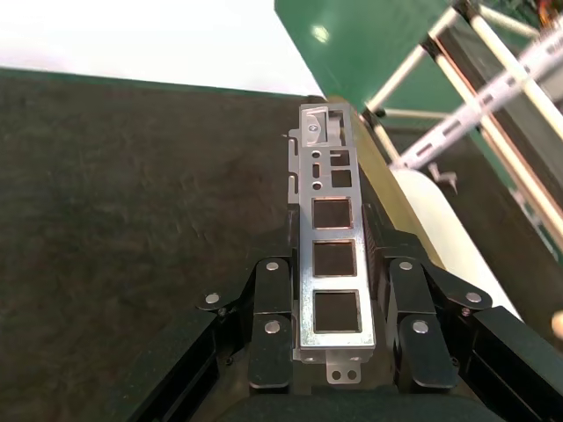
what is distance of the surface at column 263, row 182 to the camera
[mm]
328
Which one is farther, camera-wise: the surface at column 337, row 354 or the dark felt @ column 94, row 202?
dark felt @ column 94, row 202
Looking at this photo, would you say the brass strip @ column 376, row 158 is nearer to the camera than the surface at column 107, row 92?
No
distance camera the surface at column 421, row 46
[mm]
971
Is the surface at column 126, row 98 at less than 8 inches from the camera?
No
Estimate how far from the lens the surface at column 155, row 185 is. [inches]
11
